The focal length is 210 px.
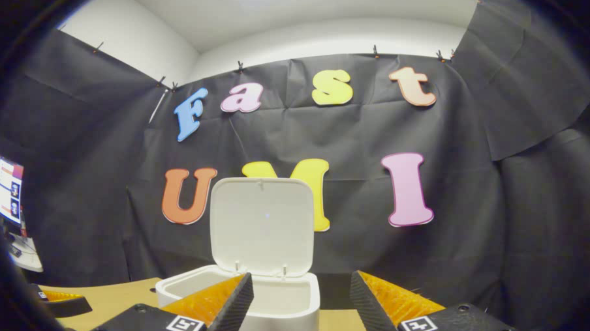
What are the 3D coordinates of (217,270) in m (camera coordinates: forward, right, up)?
(0.322, -0.149, -0.216)

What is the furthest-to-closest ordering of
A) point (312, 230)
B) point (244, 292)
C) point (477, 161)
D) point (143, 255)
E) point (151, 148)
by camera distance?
1. point (151, 148)
2. point (143, 255)
3. point (477, 161)
4. point (312, 230)
5. point (244, 292)

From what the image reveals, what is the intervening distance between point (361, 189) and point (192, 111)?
1.056m

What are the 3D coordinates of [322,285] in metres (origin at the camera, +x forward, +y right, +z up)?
(0.620, 0.093, -0.479)

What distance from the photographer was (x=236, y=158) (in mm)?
904

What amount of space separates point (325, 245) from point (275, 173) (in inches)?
14.45

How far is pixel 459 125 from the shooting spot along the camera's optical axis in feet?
2.111

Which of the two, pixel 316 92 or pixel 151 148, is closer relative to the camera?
pixel 316 92

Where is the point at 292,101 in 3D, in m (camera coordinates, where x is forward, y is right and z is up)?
(0.953, -0.016, 0.350)

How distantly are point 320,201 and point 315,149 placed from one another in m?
0.239

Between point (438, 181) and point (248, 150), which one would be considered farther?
point (248, 150)

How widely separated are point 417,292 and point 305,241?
59.2cm

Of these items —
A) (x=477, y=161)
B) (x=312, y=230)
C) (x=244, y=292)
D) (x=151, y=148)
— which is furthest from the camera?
(x=151, y=148)

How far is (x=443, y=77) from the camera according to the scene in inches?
28.73

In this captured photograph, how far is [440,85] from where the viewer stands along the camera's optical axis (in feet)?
2.388

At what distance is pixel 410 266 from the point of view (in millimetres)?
562

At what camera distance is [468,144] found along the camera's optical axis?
2.010 ft

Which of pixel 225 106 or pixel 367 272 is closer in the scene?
pixel 367 272

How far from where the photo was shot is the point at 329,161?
79.2 centimetres

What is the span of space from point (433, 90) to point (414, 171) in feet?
1.568

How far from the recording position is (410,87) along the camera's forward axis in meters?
0.780

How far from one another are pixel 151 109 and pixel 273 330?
61.31 inches

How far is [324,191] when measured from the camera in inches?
29.71
